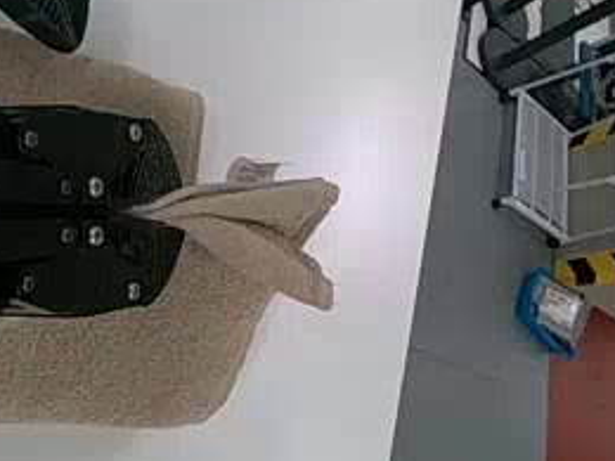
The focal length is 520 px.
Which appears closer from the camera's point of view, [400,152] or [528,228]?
[400,152]

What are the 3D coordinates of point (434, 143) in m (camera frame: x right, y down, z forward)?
(0.134, -0.092, 0.528)

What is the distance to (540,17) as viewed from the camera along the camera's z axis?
8.102 ft

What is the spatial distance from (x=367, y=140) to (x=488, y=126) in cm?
174.3

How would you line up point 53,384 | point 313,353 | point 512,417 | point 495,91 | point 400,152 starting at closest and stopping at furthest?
point 53,384, point 313,353, point 400,152, point 512,417, point 495,91

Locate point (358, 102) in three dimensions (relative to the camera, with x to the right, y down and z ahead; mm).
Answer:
(49, -122, 482)

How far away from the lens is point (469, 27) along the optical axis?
2.099 meters

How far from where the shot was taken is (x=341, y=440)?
1.312 ft

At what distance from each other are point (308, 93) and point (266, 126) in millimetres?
59

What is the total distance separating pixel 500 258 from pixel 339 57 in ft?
5.325

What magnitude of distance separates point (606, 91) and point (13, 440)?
261.8cm

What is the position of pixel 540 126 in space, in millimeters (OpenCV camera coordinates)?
(1005, -449, 2109)

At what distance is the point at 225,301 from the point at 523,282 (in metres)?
1.865

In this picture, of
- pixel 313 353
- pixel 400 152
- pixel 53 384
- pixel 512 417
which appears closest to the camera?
pixel 53 384

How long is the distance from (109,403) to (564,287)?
1941mm

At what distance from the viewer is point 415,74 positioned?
1.760ft

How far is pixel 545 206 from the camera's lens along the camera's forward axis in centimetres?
200.8

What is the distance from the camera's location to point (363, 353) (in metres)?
0.426

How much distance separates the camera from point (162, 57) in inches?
15.13

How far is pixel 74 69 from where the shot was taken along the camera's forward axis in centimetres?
32.4

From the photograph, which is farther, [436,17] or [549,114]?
[549,114]

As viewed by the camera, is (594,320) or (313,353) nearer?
(313,353)

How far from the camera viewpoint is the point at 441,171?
1.828 meters
